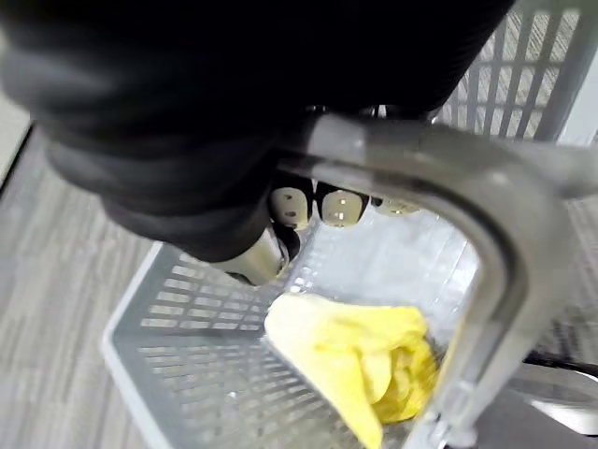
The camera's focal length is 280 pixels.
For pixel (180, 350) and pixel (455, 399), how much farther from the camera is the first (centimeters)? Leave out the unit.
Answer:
19.0
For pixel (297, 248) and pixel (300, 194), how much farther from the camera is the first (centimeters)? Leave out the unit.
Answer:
3.1
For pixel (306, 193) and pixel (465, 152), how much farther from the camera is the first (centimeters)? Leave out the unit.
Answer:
4.6
